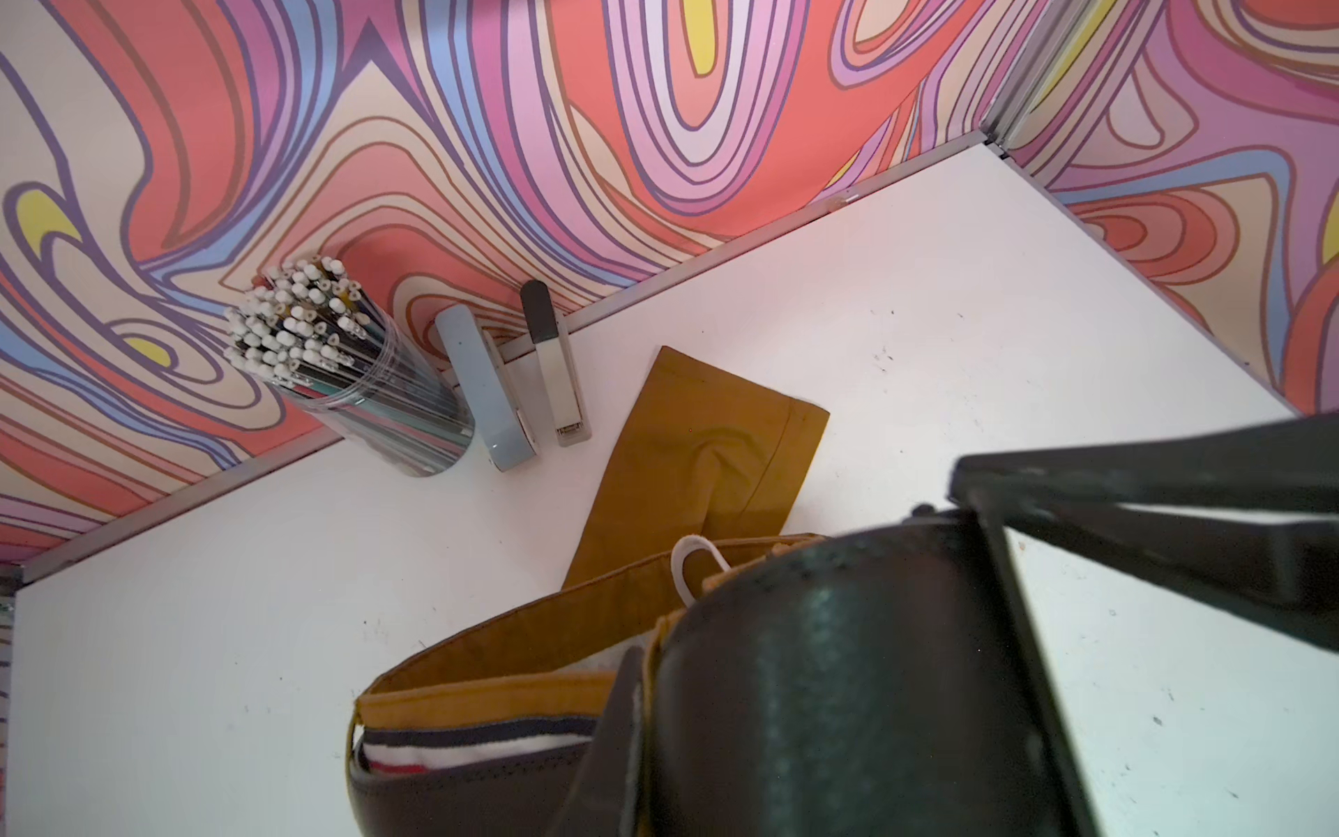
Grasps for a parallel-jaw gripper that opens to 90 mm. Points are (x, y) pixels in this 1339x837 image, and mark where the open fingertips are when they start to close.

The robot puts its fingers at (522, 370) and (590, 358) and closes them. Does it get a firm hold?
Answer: Yes

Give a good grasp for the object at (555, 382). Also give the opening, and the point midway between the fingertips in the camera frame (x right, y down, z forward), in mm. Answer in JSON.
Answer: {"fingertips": [[533, 371], [580, 358]], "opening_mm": 47, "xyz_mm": [-115, -44, 465]}

